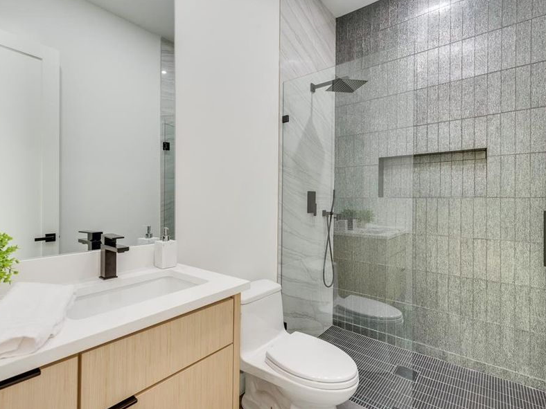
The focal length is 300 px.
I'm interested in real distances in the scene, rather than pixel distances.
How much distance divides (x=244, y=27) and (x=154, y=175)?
1.11 metres

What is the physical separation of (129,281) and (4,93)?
748mm

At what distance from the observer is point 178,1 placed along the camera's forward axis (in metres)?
1.40

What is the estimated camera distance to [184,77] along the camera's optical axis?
144 centimetres

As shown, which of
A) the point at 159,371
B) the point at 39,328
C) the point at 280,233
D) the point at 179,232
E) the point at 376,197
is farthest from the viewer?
the point at 280,233

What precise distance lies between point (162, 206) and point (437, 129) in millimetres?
2009

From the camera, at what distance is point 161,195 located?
4.50 ft

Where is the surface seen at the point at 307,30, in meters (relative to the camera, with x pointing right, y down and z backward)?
(0.27, -1.37, -2.33)

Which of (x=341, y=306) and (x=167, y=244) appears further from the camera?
(x=341, y=306)

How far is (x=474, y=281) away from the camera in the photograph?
209 centimetres

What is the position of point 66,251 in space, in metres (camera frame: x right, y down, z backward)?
(-0.75, 0.17, -1.06)

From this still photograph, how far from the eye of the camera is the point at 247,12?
1.81m

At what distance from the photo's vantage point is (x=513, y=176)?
76.8 inches

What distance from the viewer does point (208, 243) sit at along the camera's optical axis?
5.16 feet

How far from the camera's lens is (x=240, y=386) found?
5.83ft

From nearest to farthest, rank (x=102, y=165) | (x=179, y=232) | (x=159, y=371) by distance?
1. (x=159, y=371)
2. (x=102, y=165)
3. (x=179, y=232)

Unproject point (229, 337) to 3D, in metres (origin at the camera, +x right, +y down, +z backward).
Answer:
(-0.16, 0.48, -1.07)

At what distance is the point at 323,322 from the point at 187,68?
1804 mm

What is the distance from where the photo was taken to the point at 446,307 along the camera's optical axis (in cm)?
218

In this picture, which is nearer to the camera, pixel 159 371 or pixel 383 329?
pixel 159 371

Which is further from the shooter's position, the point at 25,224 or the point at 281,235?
the point at 281,235

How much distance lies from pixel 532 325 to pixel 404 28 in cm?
230

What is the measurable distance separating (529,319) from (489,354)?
0.35 m
